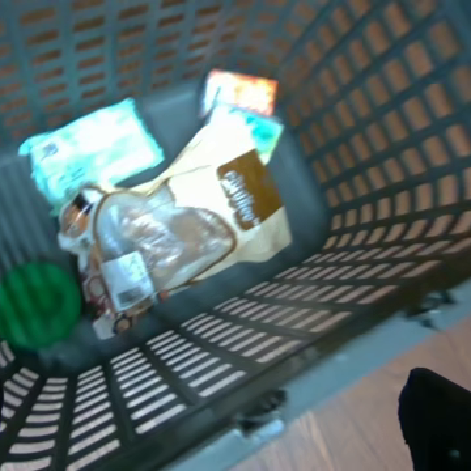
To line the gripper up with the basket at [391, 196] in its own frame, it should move 17.3cm right and 6.3cm down.
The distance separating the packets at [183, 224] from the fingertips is 30.3cm.
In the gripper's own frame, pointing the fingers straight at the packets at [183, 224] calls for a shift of 1.3cm left and 9.2cm down.
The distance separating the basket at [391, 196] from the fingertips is 34.0cm.
